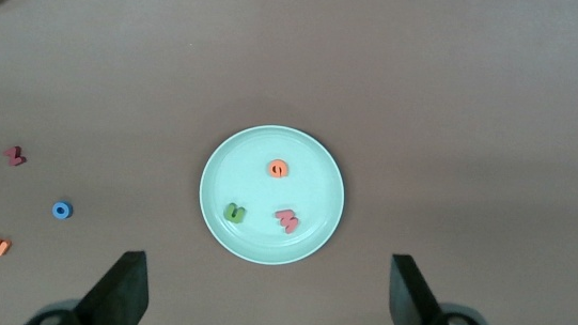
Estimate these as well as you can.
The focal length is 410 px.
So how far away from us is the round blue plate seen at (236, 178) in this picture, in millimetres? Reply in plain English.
That's 584 millimeters.

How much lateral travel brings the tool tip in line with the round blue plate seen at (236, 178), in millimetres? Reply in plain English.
About 74 millimeters left, I think.

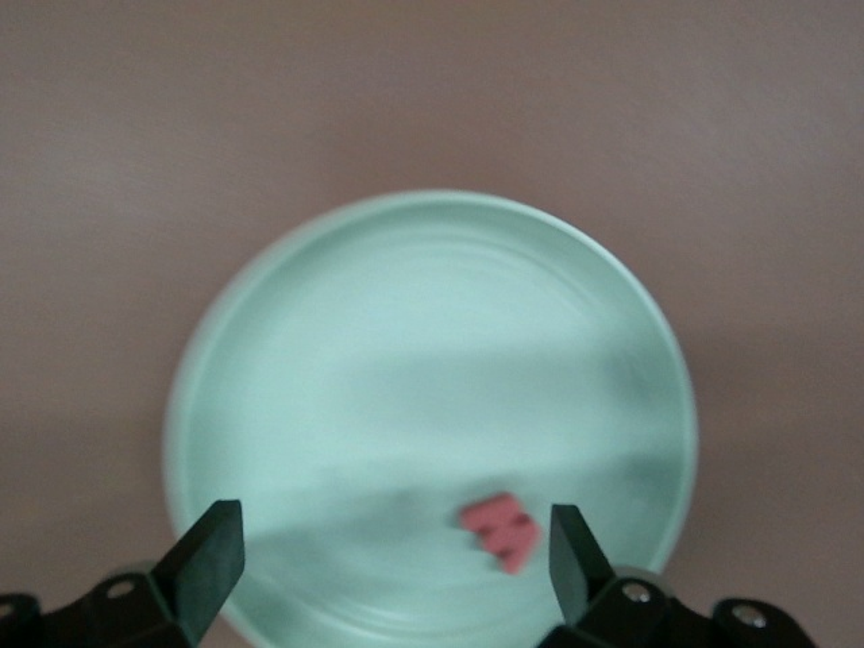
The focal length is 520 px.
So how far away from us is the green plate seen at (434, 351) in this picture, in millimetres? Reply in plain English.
That's 211 millimeters.

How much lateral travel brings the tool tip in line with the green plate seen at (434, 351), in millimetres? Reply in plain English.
About 11 millimeters right, I think.

